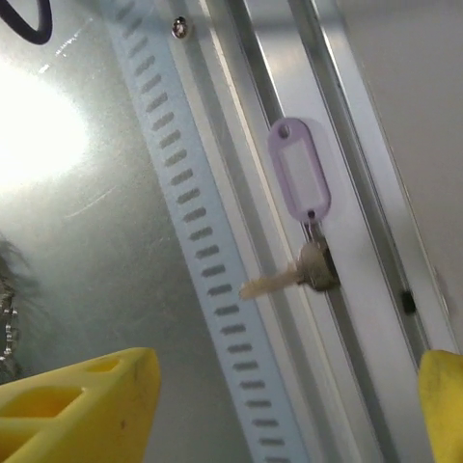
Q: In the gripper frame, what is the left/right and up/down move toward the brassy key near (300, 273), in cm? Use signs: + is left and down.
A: [-0.6, 2.5]
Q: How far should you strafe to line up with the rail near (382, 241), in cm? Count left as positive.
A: -3.9
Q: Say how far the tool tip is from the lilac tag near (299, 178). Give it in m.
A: 0.096
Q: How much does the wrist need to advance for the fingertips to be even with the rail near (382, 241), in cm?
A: 6.9
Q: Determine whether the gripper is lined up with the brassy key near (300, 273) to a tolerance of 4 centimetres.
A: yes
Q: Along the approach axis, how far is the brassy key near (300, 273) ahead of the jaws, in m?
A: 0.080
